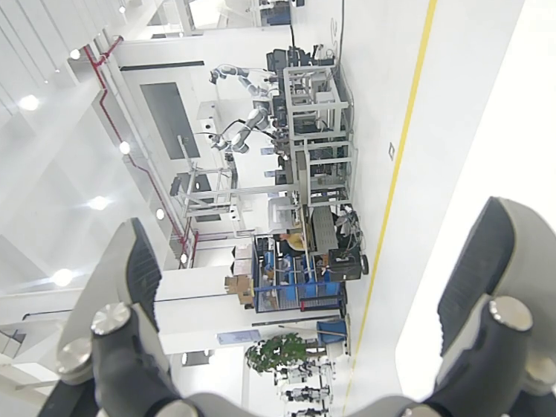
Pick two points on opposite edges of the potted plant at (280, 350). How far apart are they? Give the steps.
Physical span ≈ 116.5 cm
Endpoints: (247, 362), (307, 342)
Apparent span = √((307 - 247)² + (362 - 342)²) = 63 px
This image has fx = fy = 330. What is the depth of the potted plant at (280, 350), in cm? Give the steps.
Depth = focal length × physical span / apparent span = 330 × 116.5 / 63 = 610.2 cm
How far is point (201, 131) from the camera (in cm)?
725.9
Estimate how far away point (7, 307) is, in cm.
448.8
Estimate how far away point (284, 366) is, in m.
6.76
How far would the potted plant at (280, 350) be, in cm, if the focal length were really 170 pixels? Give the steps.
Depth = focal length × physical span / apparent span = 170 × 116.5 / 63 = 314.4 cm
